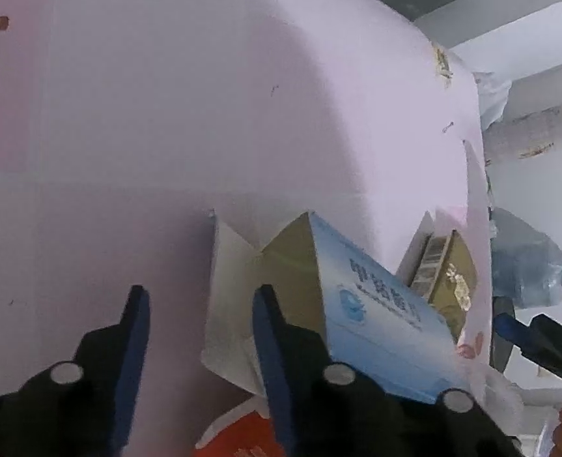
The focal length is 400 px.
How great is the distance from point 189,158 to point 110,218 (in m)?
0.045

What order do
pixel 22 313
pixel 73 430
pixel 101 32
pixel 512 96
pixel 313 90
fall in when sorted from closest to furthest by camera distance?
pixel 73 430 < pixel 22 313 < pixel 101 32 < pixel 313 90 < pixel 512 96

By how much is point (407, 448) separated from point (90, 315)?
0.378 feet

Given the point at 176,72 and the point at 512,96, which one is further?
the point at 512,96

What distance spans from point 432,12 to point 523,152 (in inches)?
25.43

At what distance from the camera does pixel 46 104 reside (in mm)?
127

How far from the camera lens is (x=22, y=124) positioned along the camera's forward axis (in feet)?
0.394

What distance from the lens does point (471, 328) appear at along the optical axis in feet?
1.149

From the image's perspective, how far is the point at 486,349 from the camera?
36.9 cm

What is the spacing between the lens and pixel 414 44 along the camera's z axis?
32.9 cm

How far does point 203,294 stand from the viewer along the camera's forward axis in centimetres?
16.6

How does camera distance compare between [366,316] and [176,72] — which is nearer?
[366,316]

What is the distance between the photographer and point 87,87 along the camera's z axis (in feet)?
0.453

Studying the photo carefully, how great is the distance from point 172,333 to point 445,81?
35.3cm

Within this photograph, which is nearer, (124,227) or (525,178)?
(124,227)

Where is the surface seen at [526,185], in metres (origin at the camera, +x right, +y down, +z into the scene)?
(1.038, -0.153, 1.432)

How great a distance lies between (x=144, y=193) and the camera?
15.2 cm

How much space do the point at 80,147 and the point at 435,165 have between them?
0.278 m

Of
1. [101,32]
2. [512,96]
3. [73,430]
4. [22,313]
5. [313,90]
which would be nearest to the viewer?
[73,430]

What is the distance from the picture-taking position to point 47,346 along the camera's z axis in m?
0.120

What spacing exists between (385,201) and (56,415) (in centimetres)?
23.5

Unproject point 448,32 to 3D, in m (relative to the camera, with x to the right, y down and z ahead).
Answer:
(0.582, -0.613, 1.122)

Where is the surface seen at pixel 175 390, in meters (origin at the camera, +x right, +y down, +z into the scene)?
(-0.041, 0.068, 0.153)
